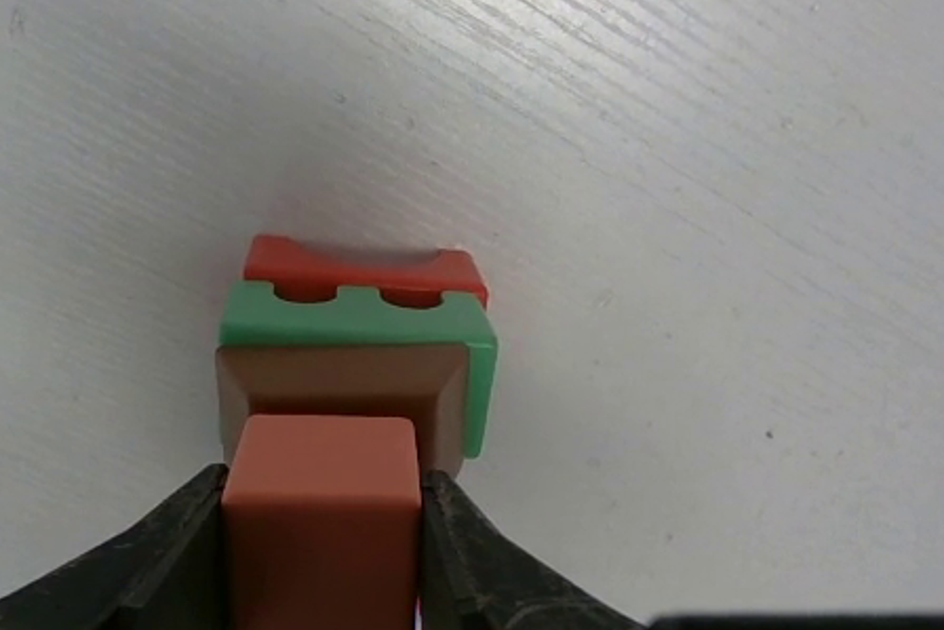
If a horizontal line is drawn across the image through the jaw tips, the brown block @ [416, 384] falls above it.
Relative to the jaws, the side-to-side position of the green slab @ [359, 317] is 0.006 metres to the right.
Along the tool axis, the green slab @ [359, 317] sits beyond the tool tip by 0.043 metres.
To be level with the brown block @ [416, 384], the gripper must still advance 0.019 metres.
